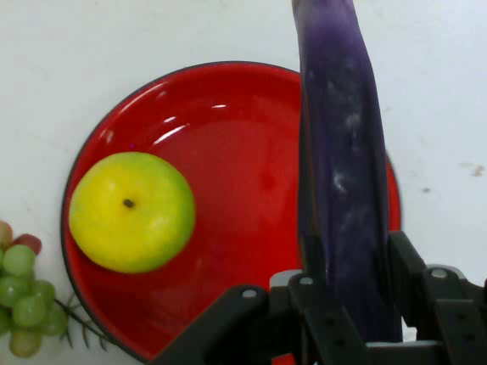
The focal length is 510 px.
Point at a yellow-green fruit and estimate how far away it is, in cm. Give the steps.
Position in the image: (131, 212)
Endpoints: (88, 256), (176, 168)
Span in the image = √((176 - 88)² + (256 - 168)²) = 124 px
Actual span ≈ 7.9 cm
Depth = focal length × actual span / span in the image = 510 × 7.9 / 124 = 32.5 cm
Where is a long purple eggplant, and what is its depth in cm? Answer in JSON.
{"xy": [343, 161], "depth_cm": 19.1}
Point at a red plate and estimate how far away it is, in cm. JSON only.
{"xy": [229, 118], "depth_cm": 41.8}
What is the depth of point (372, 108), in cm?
19.8
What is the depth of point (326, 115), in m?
0.20
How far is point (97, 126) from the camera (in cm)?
37.8
